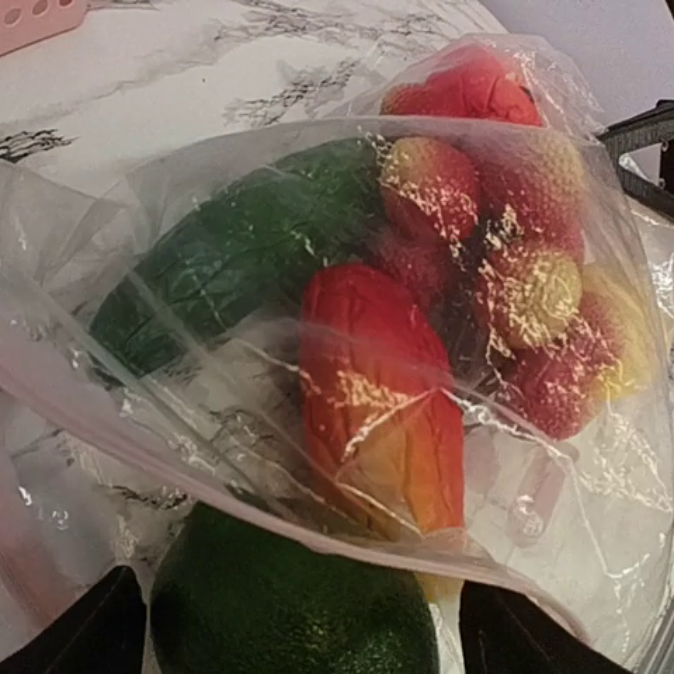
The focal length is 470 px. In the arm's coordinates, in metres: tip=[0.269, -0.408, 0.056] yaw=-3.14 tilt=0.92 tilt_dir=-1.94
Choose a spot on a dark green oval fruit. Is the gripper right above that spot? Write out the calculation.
Dark green oval fruit: pixel (289, 611)
Where the gripper would land: (301, 592)
Offset right in the picture ~ -0.006 m
Offset up in the picture ~ -0.004 m
Picture right, in the arm's axes = (cos(yaw), sin(yaw)) = (cos(-3.14), sin(-3.14)) = (-1.000, -0.002)
Picture up, in the arm's axes = (-sin(yaw), cos(yaw)) = (0.002, -1.000)
Move = offset right * picture right + offset up * picture up = -0.006 * (-1.000, -0.002) + (-0.004) * (0.002, -1.000) = (0.006, 0.004) m
Goal = tip + move = (0.269, -0.408) + (0.006, 0.004) = (0.275, -0.404) m
Distance to move = sqrt(0.006**2 + 0.004**2) = 0.007 m
Lined up (within 0.02 m)? 0.007 < 0.02, so yes
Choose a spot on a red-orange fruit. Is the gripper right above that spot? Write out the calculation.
Red-orange fruit: pixel (378, 393)
Where the gripper would land: (301, 592)
Offset right in the picture ~ 0.029 m
Offset up in the picture ~ 0.051 m
Picture right, in the arm's axes = (cos(yaw), sin(yaw)) = (cos(-3.14), sin(-3.14)) = (-1.000, -0.002)
Picture up, in the arm's axes = (-sin(yaw), cos(yaw)) = (0.002, -1.000)
Move = offset right * picture right + offset up * picture up = 0.029 * (-1.000, -0.002) + 0.051 * (0.002, -1.000) = (-0.029, -0.051) m
Goal = tip + move = (0.269, -0.408) + (-0.029, -0.051) = (0.240, -0.459) m
Distance to move = sqrt((-0.029)**2 + (-0.051)**2) = 0.059 m
Lined up (within 0.02 m)? 0.059 >= 0.02, so no
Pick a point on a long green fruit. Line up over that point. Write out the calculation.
Long green fruit: pixel (246, 253)
Where the gripper would land: (301, 592)
Offset right in the picture ~ -0.010 m
Offset up in the picture ~ 0.090 m
Picture right, in the arm's axes = (cos(yaw), sin(yaw)) = (cos(-3.14), sin(-3.14)) = (-1.000, -0.002)
Picture up, in the arm's axes = (-sin(yaw), cos(yaw)) = (0.002, -1.000)
Move = offset right * picture right + offset up * picture up = -0.010 * (-1.000, -0.002) + 0.090 * (0.002, -1.000) = (0.010, -0.090) m
Goal = tip + move = (0.269, -0.408) + (0.010, -0.090) = (0.279, -0.498) m
Distance to move = sqrt(0.010**2 + (-0.090)**2) = 0.091 m
Lined up already (within 0.02 m)? 0.091 >= 0.02, so no
